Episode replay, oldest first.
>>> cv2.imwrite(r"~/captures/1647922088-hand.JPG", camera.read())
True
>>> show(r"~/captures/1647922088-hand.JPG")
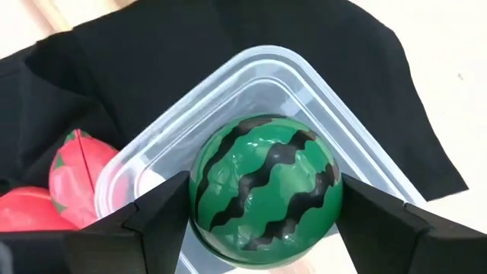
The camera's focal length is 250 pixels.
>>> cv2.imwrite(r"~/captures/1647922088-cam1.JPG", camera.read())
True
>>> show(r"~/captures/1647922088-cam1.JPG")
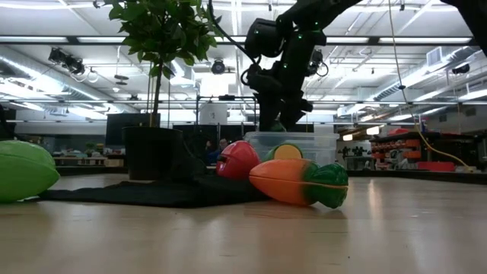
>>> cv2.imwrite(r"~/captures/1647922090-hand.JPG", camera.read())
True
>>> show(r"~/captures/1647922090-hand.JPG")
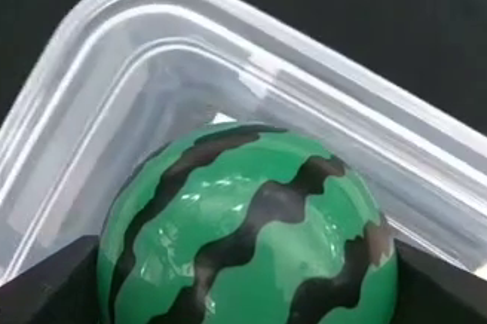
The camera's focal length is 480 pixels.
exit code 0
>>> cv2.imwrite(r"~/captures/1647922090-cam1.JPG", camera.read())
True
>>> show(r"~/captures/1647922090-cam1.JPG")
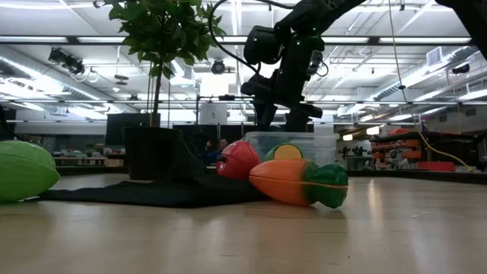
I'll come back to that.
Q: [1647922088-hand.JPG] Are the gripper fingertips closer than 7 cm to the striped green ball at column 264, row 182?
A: Yes.
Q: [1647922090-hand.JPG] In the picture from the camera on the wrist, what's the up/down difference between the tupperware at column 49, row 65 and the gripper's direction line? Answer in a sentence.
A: It's 4.1 cm up.
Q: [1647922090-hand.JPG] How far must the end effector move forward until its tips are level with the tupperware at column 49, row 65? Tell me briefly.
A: Close to 0.9 cm.
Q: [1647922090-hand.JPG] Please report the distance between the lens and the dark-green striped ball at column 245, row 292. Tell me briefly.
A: 7.8 cm from the camera.
